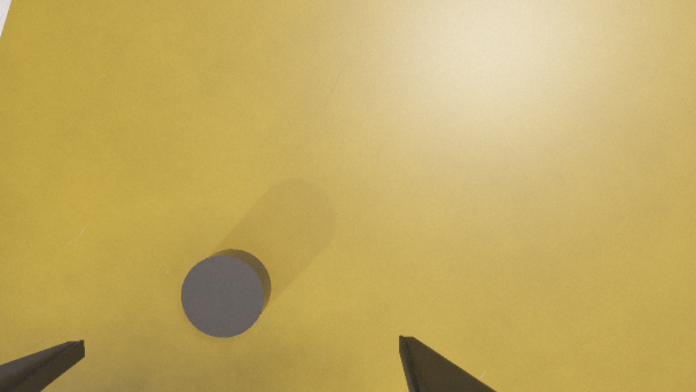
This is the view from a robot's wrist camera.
The z-distance from the camera to the cylinder located at (x=226, y=292) is 286 millimetres.
Relative to the camera, point (x=221, y=357) sits at a depth of 312 millimetres.
Seen from the camera, point (x=543, y=0) lies at a depth of 294 millimetres.
Point (x=475, y=247) is at a depth of 303 millimetres.
